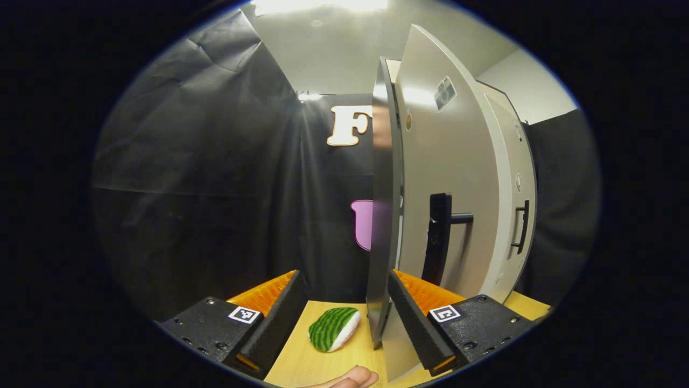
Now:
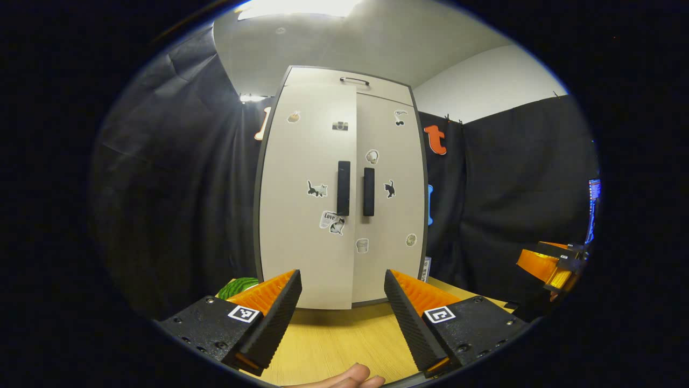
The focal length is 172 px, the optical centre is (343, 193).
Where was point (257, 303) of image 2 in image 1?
on the gripper
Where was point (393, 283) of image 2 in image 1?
on the gripper
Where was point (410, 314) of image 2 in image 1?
on the gripper
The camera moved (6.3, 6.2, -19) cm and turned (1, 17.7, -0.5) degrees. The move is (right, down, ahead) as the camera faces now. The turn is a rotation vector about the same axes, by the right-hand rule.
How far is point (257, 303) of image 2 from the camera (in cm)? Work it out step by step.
Match in image 1: it moves with the camera, so can't triangulate
Depth ≈ 8.1 cm
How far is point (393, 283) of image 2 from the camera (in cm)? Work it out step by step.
Match in image 1: it moves with the camera, so can't triangulate
Depth ≈ 12.5 cm
